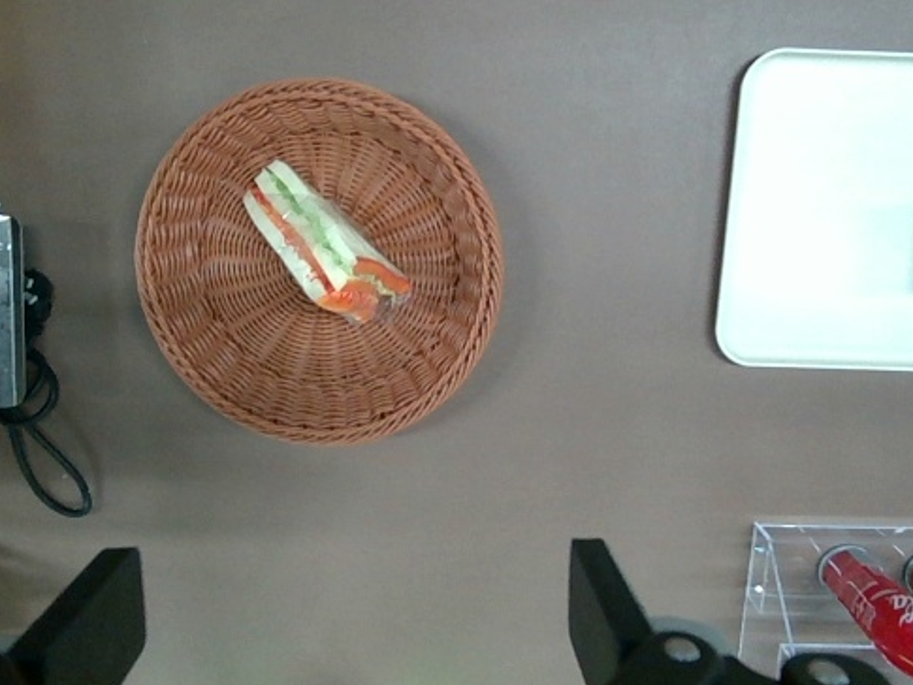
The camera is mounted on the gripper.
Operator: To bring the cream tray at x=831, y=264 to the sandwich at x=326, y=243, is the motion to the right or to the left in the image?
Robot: left
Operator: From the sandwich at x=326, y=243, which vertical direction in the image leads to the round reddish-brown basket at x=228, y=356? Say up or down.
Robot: down
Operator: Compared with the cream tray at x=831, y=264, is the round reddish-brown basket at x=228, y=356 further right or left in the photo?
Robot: left
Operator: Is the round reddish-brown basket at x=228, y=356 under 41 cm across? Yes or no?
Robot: yes
